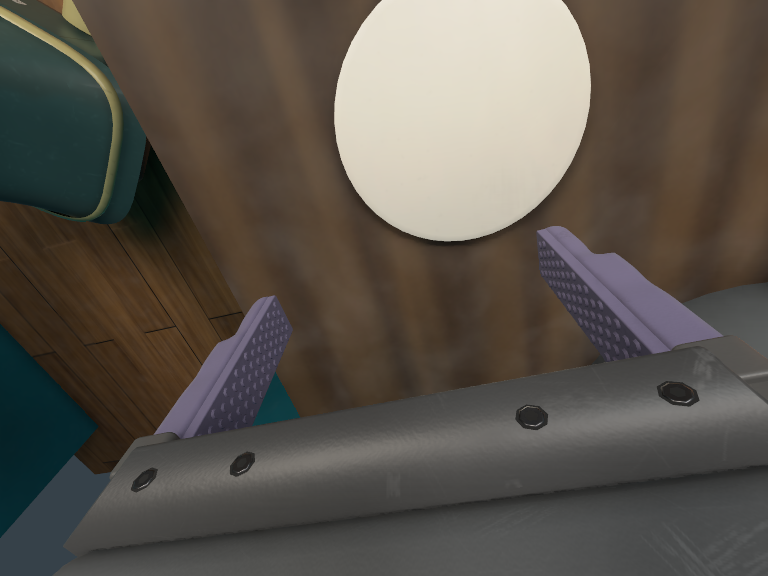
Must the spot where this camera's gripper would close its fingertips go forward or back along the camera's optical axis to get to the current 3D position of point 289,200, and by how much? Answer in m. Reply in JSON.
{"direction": "forward", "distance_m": 0.029}

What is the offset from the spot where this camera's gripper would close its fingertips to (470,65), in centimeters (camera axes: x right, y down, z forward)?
(2.7, -8.9, -0.8)

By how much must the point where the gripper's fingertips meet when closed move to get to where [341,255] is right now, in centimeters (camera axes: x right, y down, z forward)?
(-3.2, -1.6, 4.3)

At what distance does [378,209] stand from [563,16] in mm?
105

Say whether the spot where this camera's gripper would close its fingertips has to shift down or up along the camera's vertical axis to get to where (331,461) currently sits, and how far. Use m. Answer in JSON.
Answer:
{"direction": "down", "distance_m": 0.030}

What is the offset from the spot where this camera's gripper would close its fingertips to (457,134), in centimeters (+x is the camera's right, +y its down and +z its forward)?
(2.4, -6.7, 0.5)

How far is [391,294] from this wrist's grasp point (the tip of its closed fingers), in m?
0.055

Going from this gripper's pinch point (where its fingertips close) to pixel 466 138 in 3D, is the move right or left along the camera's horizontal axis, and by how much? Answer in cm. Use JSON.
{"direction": "right", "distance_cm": 2.8}

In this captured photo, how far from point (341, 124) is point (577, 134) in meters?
0.104

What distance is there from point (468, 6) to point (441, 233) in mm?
92

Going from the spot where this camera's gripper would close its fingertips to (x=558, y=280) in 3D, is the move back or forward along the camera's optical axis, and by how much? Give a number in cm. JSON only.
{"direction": "back", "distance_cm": 2.7}

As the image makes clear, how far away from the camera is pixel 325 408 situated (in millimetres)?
256

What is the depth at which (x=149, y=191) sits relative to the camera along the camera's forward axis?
3.351ft

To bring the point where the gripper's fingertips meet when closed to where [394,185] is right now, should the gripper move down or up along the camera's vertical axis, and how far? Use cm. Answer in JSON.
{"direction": "up", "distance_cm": 4.7}

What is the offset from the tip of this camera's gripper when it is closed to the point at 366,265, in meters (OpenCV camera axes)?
(-0.018, -0.011, 0.046)

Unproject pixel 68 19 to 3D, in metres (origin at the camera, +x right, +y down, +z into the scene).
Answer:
(-0.634, -0.540, 0.715)

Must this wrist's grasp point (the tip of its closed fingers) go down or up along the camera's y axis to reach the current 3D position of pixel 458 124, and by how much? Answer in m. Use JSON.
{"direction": "up", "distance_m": 0.070}

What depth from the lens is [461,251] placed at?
19.2cm

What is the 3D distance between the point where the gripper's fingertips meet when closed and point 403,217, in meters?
0.042

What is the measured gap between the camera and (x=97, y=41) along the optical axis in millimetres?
151
